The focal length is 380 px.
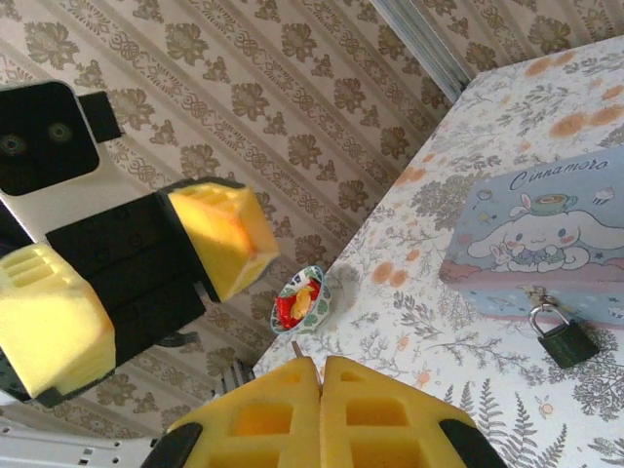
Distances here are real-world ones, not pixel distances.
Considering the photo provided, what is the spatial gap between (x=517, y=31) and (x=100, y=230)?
69.9 cm

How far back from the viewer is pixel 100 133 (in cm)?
18.0

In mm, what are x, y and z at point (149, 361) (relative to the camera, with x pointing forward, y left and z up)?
(705, 308, -238)

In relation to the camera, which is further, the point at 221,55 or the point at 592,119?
the point at 221,55

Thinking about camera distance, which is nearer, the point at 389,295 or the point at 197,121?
the point at 389,295

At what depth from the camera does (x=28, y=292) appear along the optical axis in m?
0.111

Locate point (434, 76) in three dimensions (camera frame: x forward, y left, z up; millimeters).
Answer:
(787, -249, 327)

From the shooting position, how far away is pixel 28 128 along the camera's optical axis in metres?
0.160

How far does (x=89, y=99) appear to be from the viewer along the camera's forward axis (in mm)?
174

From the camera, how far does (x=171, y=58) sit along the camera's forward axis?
62.8 cm

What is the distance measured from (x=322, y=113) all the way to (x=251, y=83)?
14.4 centimetres

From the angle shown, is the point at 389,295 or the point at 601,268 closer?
the point at 601,268

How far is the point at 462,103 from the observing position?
706 mm

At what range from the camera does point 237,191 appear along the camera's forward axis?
0.164 metres

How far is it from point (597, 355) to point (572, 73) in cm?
41.4

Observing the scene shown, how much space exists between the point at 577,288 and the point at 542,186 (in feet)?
0.361

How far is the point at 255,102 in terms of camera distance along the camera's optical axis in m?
0.687
